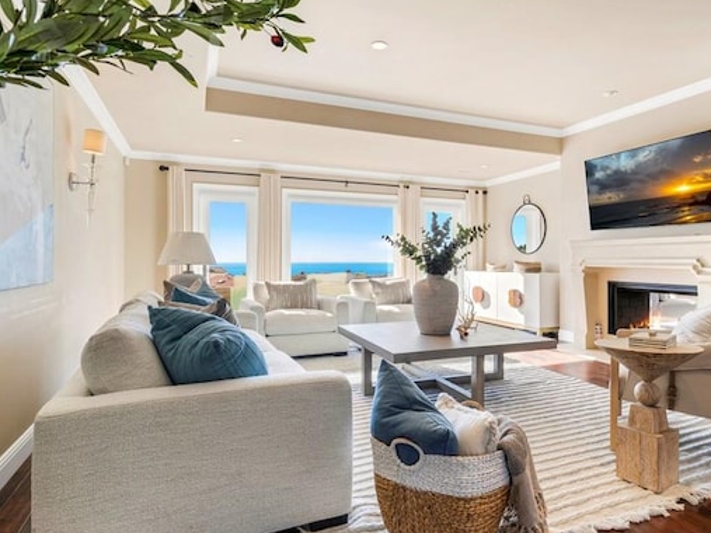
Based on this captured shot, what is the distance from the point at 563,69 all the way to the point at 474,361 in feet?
8.04

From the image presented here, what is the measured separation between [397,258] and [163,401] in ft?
19.0

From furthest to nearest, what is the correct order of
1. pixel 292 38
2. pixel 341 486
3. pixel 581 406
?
pixel 581 406 > pixel 341 486 > pixel 292 38

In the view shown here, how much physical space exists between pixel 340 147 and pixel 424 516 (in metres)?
4.38

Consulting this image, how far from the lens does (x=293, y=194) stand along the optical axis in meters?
6.66

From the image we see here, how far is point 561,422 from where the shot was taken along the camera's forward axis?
282 centimetres

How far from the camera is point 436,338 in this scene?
3.17 metres

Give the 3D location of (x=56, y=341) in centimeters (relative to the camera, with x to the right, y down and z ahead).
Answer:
(-186, 47, 308)

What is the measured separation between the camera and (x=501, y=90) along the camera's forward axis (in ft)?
13.4

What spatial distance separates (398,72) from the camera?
3.77 m

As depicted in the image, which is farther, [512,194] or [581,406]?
[512,194]

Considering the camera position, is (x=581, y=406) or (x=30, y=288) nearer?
(x=30, y=288)

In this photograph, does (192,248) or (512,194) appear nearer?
(192,248)

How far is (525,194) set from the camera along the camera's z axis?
668 centimetres

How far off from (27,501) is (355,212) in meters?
5.53

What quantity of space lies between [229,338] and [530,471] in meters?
1.22

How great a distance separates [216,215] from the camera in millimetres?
6418

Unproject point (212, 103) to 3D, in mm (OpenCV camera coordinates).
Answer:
(-1226, -1416, 4077)

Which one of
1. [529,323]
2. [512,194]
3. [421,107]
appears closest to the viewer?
[421,107]

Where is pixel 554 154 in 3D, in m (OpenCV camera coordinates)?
(2.36, -1.32, 5.29)

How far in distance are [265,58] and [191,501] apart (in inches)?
122

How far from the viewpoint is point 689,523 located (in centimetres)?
173

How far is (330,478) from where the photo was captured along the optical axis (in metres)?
1.76
